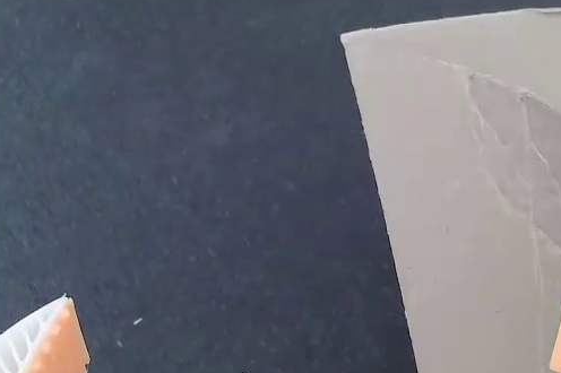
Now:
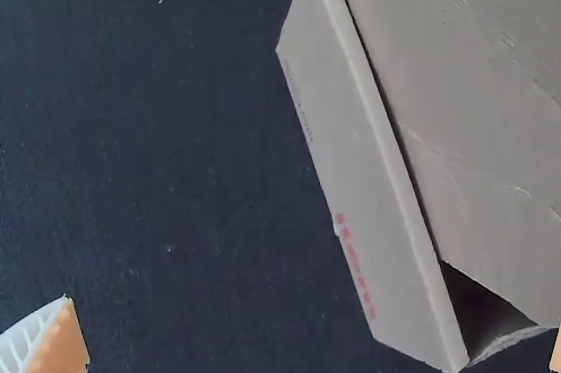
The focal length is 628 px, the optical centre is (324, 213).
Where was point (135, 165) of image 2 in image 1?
out of view
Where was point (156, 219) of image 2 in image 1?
out of view
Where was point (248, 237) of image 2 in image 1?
out of view
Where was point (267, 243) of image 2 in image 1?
out of view
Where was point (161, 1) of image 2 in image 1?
[243, 372]
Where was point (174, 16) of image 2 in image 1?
out of view
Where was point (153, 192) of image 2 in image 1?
out of view
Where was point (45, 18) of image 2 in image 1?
out of view
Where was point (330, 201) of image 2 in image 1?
out of view
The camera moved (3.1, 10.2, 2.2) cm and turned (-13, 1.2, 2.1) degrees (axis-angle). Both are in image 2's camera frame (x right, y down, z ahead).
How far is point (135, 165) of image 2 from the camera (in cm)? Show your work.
Same point in image 1: out of view, so can't triangulate
Depth ≈ 24.2 cm
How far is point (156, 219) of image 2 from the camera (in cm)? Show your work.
Same point in image 1: out of view, so can't triangulate
Depth ≈ 24.2 cm
